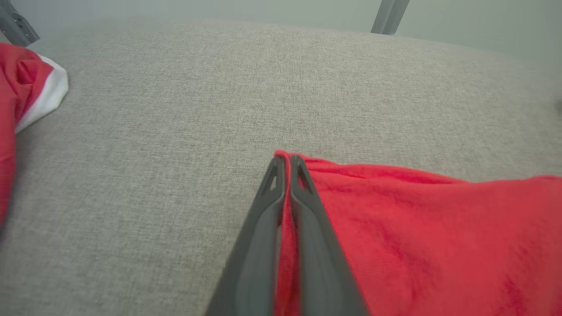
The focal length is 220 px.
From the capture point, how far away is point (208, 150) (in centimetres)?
13.4

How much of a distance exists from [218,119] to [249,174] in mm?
50

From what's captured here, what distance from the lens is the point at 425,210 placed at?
0.370 feet

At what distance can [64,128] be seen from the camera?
5.57 inches

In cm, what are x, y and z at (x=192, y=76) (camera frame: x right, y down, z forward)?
(-7.4, -6.2, 17.8)

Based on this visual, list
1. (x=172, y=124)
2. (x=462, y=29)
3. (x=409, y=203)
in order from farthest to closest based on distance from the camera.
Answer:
(x=462, y=29), (x=172, y=124), (x=409, y=203)

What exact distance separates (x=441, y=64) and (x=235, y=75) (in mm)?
207

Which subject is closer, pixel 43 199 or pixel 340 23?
pixel 43 199

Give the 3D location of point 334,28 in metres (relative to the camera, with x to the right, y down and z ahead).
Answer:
(0.140, -0.315, 0.545)

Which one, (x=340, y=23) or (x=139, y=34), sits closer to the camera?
(x=139, y=34)

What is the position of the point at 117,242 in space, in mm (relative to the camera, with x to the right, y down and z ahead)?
(-79, 45, 102)

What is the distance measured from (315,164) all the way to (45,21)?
89.5 cm

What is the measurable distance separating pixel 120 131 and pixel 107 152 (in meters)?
0.017

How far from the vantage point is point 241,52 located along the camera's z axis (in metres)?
0.204

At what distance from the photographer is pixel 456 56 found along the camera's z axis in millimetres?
232

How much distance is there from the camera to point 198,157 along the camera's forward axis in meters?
0.131

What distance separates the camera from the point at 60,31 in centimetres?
22.9

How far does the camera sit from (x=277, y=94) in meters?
0.168

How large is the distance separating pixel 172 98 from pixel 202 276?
0.125 metres

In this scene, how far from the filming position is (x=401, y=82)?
0.615 feet

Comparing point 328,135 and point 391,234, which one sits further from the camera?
point 328,135

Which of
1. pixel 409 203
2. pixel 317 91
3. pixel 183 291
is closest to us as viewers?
pixel 183 291

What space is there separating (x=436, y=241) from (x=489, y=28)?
28.35 inches
